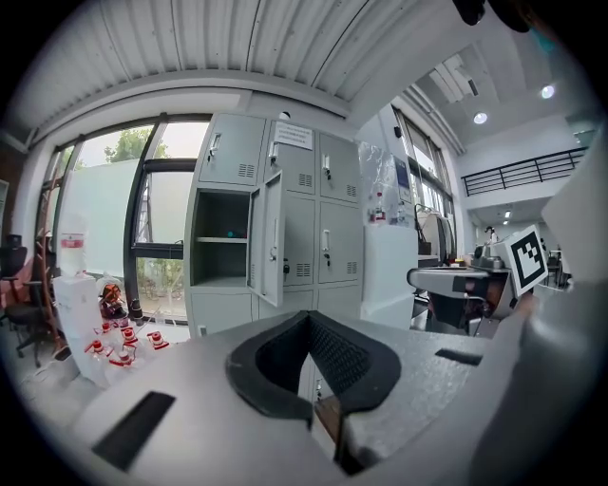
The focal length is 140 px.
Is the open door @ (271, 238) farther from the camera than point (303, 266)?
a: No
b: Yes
a: No
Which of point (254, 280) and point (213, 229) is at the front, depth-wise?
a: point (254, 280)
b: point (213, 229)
a: point (254, 280)
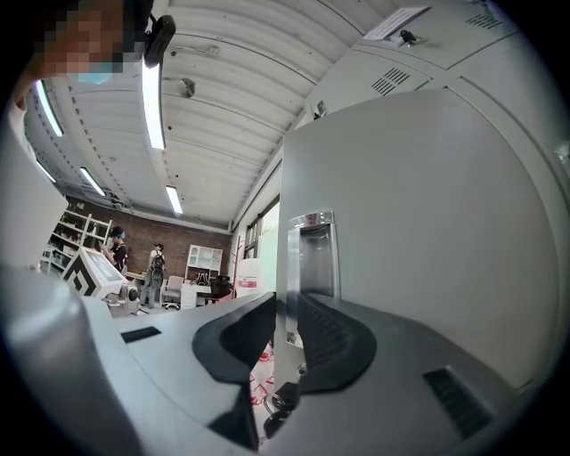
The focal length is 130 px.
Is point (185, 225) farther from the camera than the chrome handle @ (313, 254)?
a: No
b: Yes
b: Yes
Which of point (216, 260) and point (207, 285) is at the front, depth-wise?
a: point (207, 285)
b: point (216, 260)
a: point (207, 285)
